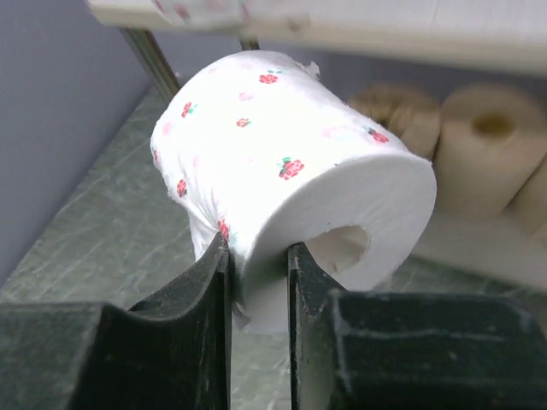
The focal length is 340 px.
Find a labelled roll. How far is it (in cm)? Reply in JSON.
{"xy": [492, 143], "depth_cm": 32.5}
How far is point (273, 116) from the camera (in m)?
0.141
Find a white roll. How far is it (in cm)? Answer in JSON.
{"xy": [270, 162], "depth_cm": 12.4}
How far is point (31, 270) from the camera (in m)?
0.574
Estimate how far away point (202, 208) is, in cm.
14.7
